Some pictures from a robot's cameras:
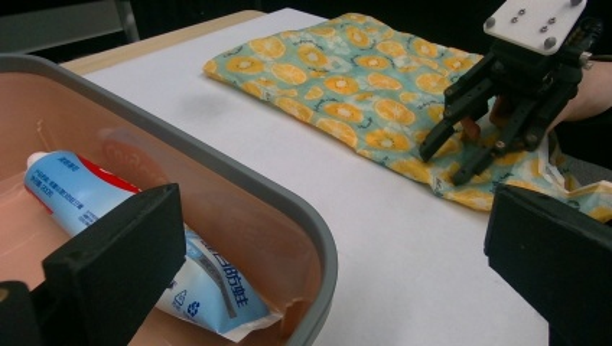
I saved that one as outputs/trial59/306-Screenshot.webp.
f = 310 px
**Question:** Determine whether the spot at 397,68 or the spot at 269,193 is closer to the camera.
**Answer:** the spot at 269,193

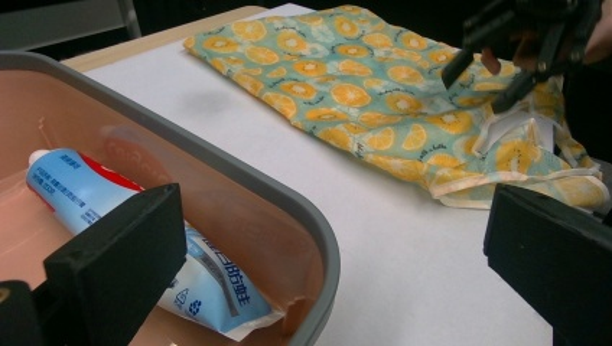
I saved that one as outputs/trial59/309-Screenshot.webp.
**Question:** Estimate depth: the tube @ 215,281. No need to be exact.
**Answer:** around 0.15 m

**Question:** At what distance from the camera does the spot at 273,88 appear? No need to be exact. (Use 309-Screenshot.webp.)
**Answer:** around 0.36 m

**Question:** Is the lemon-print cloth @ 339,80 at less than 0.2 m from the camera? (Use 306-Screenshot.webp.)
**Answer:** no

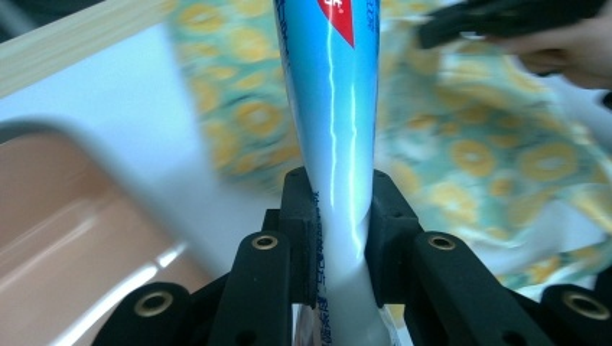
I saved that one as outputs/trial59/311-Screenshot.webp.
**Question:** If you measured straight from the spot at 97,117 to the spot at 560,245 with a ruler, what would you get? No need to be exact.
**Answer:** around 0.44 m

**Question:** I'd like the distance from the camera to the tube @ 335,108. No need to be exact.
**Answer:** around 0.09 m

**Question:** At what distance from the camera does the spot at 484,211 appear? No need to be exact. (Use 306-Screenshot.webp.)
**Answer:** around 0.27 m

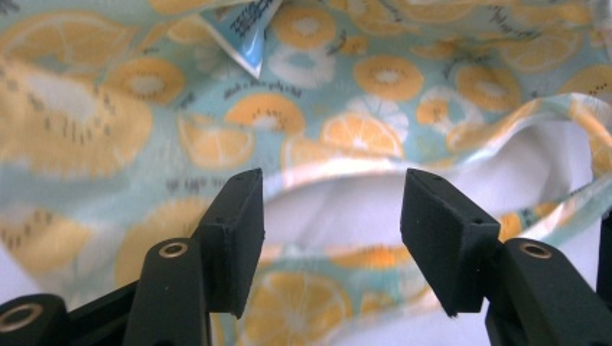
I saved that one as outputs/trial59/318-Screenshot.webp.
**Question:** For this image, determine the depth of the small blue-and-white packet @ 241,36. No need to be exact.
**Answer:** around 0.19 m

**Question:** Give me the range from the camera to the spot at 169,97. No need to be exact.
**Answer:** around 0.19 m

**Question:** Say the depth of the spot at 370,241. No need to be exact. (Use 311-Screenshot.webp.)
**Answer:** around 0.08 m

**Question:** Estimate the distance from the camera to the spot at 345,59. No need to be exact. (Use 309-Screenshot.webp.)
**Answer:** around 0.45 m

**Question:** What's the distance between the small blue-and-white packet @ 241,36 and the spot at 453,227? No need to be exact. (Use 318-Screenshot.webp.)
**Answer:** around 0.17 m

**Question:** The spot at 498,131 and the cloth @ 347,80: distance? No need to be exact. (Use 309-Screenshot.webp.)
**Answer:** around 0.19 m

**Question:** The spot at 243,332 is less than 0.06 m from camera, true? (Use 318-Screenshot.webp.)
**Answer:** no

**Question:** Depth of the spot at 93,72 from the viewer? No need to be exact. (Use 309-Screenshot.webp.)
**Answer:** around 0.37 m

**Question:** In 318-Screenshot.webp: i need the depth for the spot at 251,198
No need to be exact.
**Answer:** around 0.09 m

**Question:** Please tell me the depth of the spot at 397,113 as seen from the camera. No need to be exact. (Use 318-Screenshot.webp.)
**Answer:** around 0.20 m

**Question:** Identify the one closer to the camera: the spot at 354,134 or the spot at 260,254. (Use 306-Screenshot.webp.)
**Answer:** the spot at 260,254

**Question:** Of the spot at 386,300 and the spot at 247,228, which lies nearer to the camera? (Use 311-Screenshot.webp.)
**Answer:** the spot at 386,300

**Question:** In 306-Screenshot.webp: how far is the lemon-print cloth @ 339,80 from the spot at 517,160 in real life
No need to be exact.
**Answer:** around 0.23 m

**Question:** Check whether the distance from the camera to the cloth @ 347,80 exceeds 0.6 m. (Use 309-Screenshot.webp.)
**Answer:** no

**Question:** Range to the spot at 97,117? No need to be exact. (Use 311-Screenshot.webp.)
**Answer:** around 0.29 m

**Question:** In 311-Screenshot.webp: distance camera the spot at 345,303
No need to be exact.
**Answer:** around 0.08 m

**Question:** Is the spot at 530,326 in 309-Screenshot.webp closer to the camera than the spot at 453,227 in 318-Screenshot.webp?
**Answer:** no

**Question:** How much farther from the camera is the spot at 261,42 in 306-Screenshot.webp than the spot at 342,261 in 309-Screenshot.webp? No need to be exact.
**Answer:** 0.22 m

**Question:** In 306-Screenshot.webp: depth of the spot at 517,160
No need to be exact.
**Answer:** around 0.28 m

